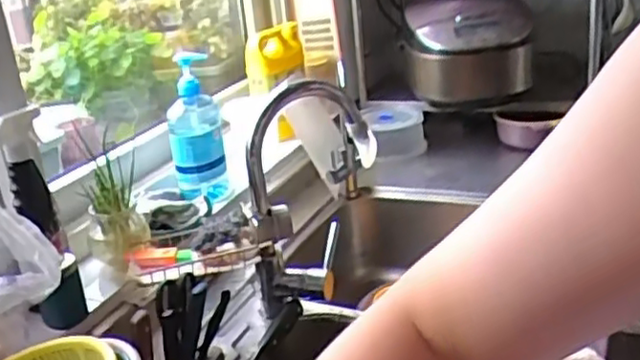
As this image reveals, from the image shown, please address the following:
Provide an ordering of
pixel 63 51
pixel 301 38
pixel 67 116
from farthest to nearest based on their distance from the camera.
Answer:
1. pixel 301 38
2. pixel 63 51
3. pixel 67 116

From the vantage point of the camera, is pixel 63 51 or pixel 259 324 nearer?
pixel 259 324

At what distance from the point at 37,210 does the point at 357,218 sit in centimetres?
74.2

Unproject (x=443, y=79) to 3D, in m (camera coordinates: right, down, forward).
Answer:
(0.279, -0.228, 1.639)

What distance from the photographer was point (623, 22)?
1.760m

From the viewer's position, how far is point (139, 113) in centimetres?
149.0

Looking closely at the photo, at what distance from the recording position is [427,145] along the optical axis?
1.727 meters

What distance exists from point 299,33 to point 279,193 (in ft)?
1.751

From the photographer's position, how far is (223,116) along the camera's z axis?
1.416 meters

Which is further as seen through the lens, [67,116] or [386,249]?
[386,249]

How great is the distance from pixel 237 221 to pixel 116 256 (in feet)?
0.631

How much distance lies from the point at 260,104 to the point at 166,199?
1.543ft

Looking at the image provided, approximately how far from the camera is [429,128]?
173.9 centimetres

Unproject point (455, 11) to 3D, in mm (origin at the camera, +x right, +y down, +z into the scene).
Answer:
(312, -391, 1674)

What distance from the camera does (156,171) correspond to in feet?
4.416

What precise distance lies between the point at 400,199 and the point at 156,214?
599mm

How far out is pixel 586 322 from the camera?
34.5cm

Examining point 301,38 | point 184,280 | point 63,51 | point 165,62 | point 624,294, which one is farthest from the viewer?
point 301,38

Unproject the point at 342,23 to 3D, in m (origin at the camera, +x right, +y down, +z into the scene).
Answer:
(0.053, -0.376, 1.706)

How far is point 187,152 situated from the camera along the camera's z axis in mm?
1297

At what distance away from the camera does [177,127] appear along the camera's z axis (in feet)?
4.094

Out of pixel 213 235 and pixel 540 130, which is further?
pixel 540 130

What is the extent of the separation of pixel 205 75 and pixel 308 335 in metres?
0.824
